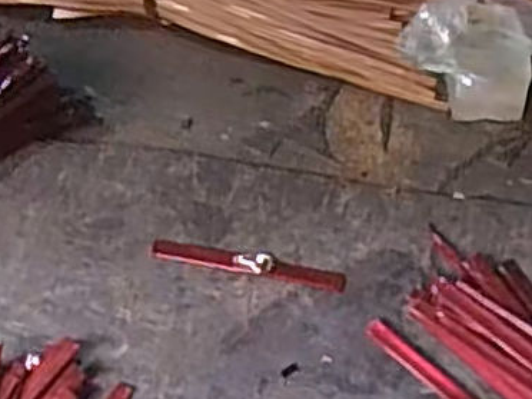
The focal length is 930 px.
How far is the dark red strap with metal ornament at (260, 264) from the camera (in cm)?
69.2
